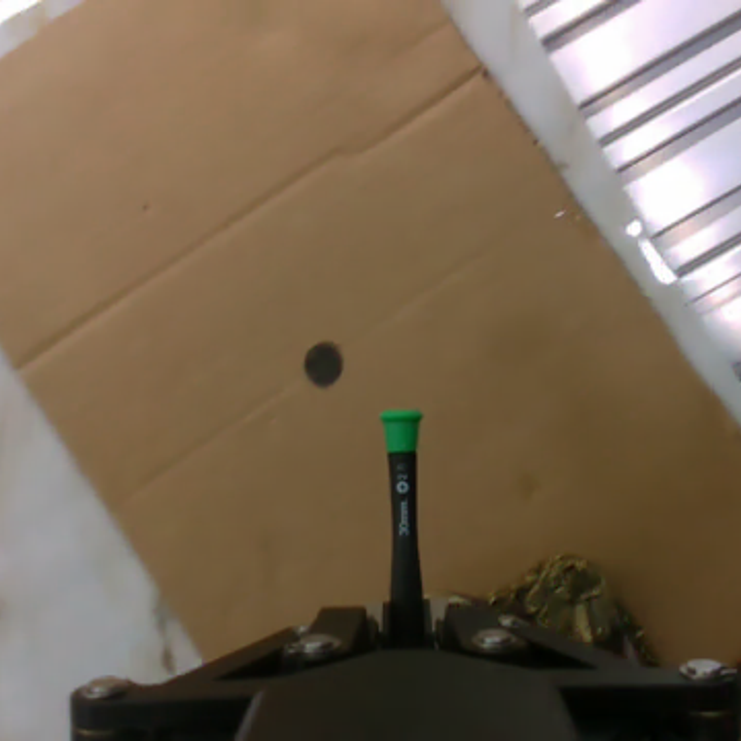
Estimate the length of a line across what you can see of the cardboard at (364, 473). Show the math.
Actual size ≈ 29.0 cm
Edge pixels: (174, 607), (634, 285)
Size in pixels = √((634 - 174)² + (607 - 285)²) = 562 px
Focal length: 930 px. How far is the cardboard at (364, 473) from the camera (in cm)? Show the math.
Depth = focal length × actual size / size in pixels = 930 × 29.0 / 562 = 48.0 cm
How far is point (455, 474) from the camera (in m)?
0.478
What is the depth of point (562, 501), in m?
0.475
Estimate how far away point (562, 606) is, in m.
0.457
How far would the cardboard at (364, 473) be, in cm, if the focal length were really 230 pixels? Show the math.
Depth = focal length × actual size / size in pixels = 230 × 29.0 / 562 = 11.9 cm
